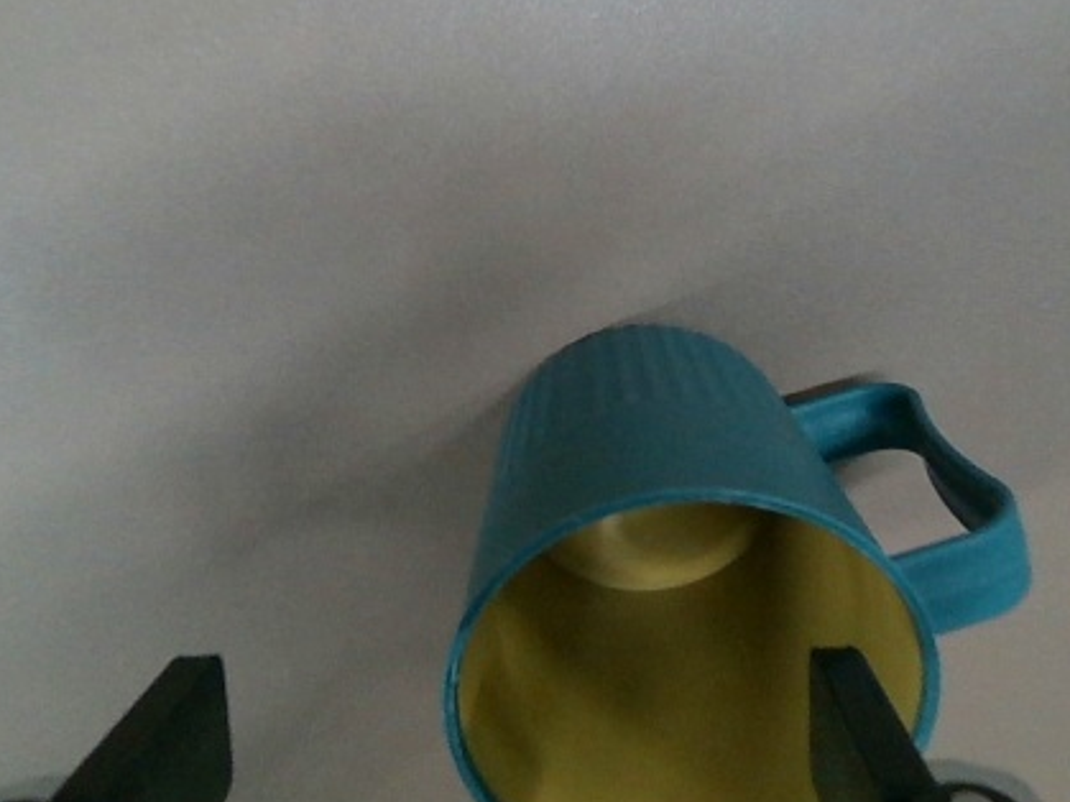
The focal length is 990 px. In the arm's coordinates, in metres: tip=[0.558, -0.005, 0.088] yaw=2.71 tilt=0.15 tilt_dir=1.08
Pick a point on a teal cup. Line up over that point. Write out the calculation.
Teal cup: at (675, 542)
Spot straight below the gripper: (544, 449)
Error right in the picture ≈ 0.033 m
Error up in the picture ≈ -0.026 m
Picture right, in the arm's axes = (cos(yaw), sin(yaw)) = (cos(2.71), sin(2.71)) = (-0.908, 0.418)
Picture up, in the arm's axes = (-sin(yaw), cos(yaw)) = (-0.418, -0.908)
Move = error right · picture right + error up · picture up = 0.033 · (-0.908, 0.418) + (-0.026) · (-0.418, -0.908) = (-0.019, 0.037) m
Goal = tip + move = (0.558, -0.005) + (-0.019, 0.037) = (0.539, 0.032) m
Distance to move = √((-0.019)² + 0.037²) = 0.042 m
Lined up already (within 0.02 m)? 0.042 ≥ 0.02, so no
